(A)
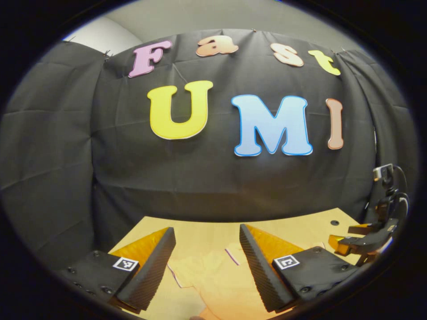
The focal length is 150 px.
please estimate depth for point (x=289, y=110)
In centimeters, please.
around 62.9 centimetres
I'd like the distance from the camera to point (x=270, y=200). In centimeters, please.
around 65.9 centimetres
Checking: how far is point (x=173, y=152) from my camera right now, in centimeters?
around 67.5 centimetres
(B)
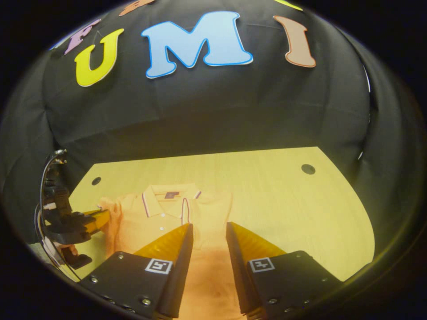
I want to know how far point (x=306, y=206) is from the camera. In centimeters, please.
around 29.2 centimetres
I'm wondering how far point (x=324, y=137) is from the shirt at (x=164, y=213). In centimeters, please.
around 68.3 centimetres
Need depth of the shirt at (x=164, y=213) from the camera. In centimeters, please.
around 32.1 centimetres
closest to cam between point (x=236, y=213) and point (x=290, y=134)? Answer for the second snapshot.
point (x=236, y=213)
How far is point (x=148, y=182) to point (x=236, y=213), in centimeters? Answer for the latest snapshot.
around 30.3 centimetres
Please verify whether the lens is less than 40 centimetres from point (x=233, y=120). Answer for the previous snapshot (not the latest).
no
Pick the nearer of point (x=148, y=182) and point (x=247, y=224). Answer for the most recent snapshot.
point (x=247, y=224)
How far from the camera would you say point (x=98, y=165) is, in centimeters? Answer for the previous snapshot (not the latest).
around 69.6 centimetres
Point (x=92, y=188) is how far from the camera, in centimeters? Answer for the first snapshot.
around 68.2 centimetres
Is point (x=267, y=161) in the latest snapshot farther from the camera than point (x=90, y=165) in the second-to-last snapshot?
no
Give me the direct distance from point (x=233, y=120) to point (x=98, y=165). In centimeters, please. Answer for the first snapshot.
around 87.9 centimetres
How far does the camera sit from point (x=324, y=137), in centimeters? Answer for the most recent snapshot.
around 47.8 centimetres
